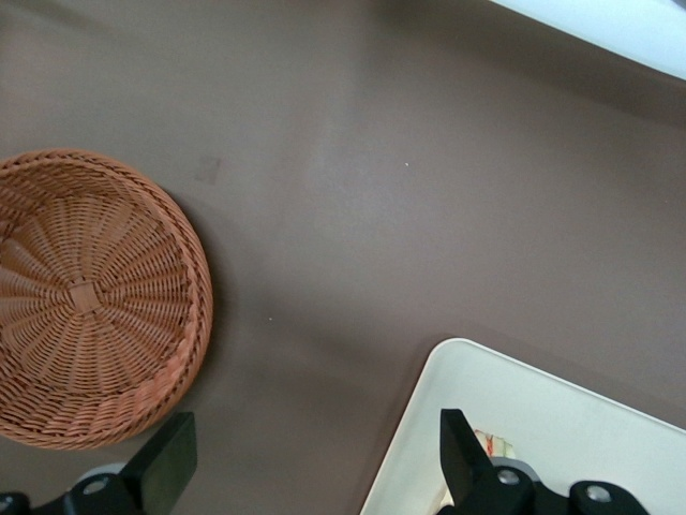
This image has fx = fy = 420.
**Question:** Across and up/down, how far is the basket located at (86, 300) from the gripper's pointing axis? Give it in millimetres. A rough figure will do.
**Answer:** 267 left and 35 down

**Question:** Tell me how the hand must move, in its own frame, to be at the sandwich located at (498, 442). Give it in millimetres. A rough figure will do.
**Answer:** 180 right, 188 down and 258 forward

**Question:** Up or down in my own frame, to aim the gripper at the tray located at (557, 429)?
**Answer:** down

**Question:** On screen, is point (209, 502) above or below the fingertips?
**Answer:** Below.

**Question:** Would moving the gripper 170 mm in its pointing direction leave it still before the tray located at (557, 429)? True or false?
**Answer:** True.

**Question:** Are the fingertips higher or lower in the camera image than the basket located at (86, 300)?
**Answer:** Lower.

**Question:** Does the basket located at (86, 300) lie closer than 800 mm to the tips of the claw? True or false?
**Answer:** True.

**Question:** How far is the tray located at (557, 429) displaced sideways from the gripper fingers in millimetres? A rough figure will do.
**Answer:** 244 right

